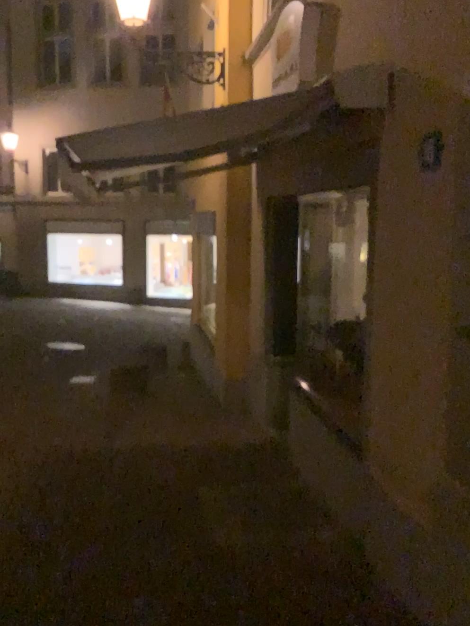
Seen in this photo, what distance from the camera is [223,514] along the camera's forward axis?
4645 mm

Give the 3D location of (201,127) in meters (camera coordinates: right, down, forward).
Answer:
(-0.19, -1.06, 4.36)

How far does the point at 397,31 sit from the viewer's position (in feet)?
11.8

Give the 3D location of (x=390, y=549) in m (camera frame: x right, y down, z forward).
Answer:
(0.76, 1.16, 3.76)

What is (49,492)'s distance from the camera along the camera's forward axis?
4917 mm

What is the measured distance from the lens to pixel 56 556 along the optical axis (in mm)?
4071

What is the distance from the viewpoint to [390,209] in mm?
3716

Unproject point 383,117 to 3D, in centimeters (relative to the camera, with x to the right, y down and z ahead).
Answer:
(72, -95, 371)

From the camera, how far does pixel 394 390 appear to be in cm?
376

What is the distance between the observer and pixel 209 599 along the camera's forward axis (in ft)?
11.7

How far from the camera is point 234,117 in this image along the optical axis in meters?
4.28

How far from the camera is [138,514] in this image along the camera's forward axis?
184 inches

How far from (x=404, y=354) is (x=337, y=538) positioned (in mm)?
1267
